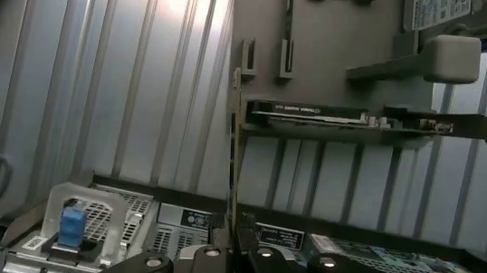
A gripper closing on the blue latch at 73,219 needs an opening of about 14mm.
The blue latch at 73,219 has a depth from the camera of 197mm.
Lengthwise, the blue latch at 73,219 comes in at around 21mm.
